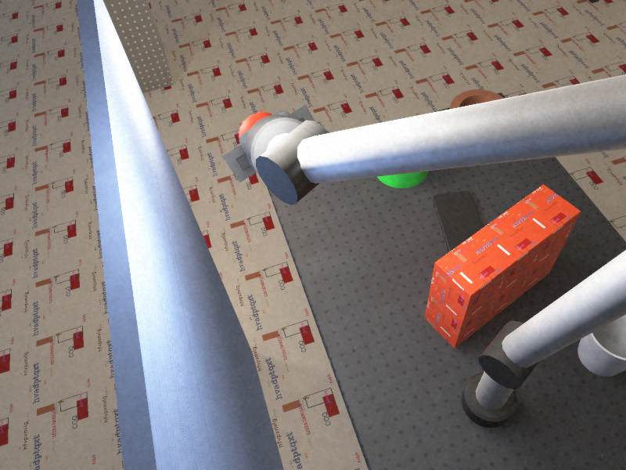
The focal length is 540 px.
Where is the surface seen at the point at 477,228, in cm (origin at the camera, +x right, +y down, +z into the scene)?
(27.9, -1.1, 91.1)

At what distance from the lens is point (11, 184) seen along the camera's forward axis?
87.44 inches

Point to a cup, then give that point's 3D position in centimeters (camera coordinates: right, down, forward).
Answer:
(601,356), at (37.9, 16.0, 70.8)

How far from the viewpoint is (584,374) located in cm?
76.1

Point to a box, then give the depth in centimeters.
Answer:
[498, 264], 69.2 centimeters

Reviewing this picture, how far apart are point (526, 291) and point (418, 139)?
561mm

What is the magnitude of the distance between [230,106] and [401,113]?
0.75 m

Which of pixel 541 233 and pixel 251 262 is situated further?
pixel 251 262

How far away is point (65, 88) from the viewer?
2.56 m

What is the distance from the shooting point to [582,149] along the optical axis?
30.6 centimetres

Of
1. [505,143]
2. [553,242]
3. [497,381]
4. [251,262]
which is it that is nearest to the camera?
[505,143]

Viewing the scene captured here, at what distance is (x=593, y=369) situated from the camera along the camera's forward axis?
2.466ft

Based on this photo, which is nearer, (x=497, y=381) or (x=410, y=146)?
(x=410, y=146)

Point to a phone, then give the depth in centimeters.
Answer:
(457,217), 92.8 centimeters

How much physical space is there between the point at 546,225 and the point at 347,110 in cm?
168.9

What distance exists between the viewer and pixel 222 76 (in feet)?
8.28

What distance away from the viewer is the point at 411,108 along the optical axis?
7.512ft

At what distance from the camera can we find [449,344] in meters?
0.80

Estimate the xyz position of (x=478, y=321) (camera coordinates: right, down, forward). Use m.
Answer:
(0.240, 0.125, 0.781)

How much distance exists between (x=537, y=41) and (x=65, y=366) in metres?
2.38
